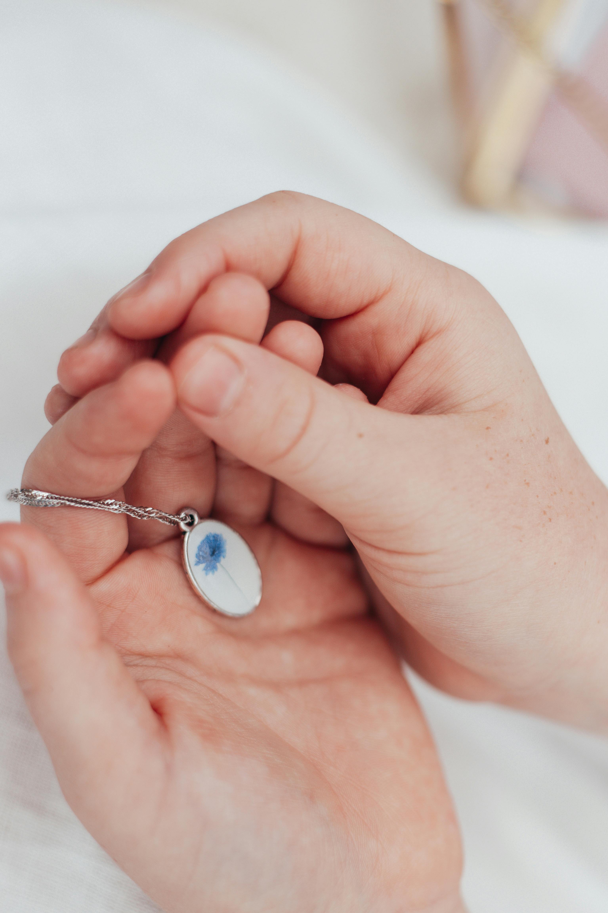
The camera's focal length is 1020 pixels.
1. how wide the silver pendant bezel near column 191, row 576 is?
1.4 cm.
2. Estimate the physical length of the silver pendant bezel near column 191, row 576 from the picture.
2.6 cm.
